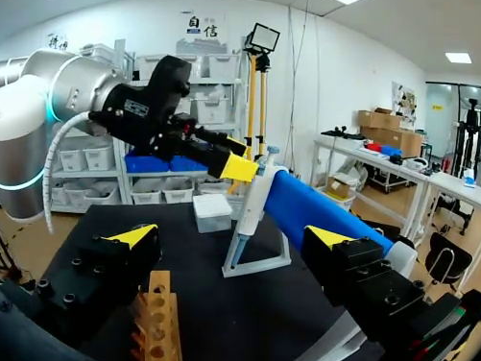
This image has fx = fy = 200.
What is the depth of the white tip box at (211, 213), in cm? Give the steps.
True size: about 10.6 cm
Edge pixels: (195, 213), (231, 213)
Size in pixels = 231 - 195 = 36 px
Depth = focal length * true size / size in pixels = 200 * 10.6 / 36 = 58.9 cm
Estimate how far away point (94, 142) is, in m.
1.966
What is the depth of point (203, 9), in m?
1.984
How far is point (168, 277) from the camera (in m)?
0.292
